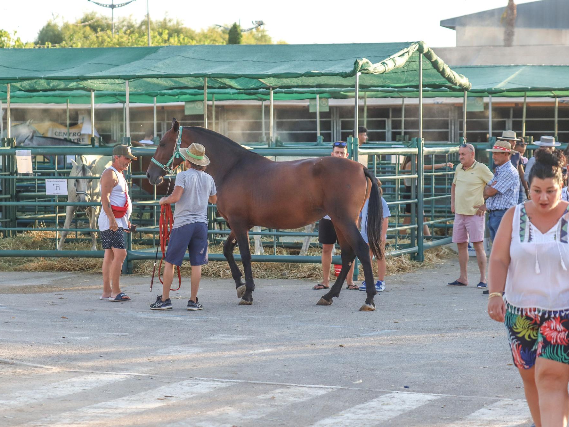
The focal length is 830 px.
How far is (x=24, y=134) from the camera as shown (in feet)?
60.3

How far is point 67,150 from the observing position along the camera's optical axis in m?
11.3

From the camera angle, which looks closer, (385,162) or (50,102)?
(385,162)

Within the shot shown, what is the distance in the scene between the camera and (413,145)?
13392 mm

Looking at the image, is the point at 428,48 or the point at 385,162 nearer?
the point at 428,48

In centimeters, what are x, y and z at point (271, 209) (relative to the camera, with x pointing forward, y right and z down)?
(918, -14, -5)

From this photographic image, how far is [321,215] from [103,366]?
145 inches

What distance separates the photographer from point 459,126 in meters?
27.1

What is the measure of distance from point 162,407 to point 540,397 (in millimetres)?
2242

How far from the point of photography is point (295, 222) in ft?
30.3

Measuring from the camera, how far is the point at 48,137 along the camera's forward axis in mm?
17915

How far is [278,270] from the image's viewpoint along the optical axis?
11.2 m

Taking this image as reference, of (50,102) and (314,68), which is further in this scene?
(50,102)

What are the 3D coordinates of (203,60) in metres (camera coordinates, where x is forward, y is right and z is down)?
(12.96, -1.26, -2.39)

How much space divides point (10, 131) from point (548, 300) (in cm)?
1346

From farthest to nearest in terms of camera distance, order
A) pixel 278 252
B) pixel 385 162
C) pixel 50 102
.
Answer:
pixel 50 102 > pixel 385 162 > pixel 278 252

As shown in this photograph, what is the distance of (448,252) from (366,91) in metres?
4.48

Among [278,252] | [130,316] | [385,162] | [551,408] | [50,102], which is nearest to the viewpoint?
[551,408]

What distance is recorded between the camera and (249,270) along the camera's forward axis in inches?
351

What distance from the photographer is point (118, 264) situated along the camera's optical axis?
9047 millimetres

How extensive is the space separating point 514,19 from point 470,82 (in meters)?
22.5

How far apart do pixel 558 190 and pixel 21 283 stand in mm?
7846

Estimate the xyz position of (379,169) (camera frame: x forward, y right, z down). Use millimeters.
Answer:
(15352, 1759, -803)
